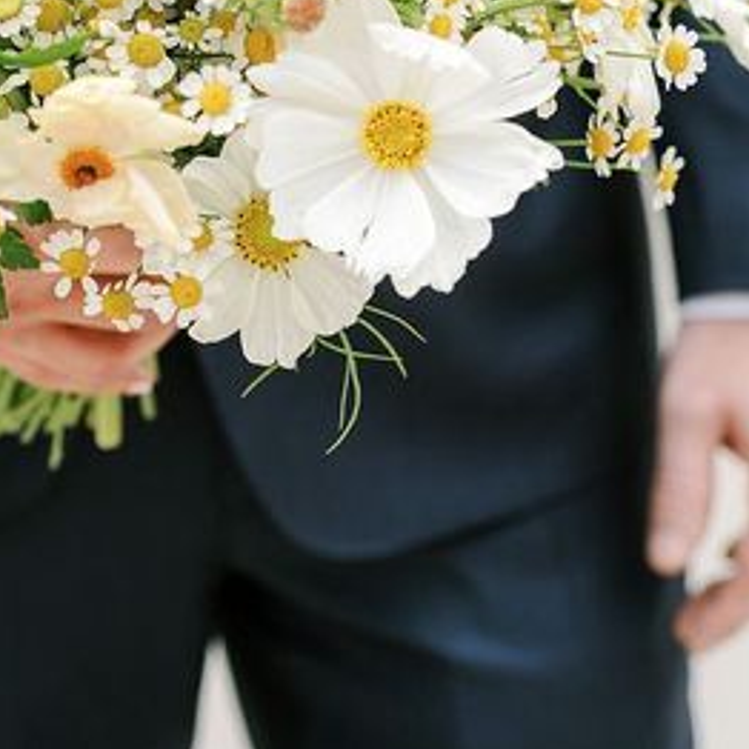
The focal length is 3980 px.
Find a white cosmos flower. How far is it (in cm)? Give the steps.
Pixel: (398, 141)
Edges: (250, 138), (558, 152)
Span in the image = sqrt((558 - 250)^2 + (152 - 138)^2) = 308 px
True span ≈ 10.2 cm
Depth = focal length * true span / span in the image = 3980 * 10.2 / 308 = 131.8 cm
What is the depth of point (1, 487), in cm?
199.1
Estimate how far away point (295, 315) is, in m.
1.38
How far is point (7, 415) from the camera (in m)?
1.89
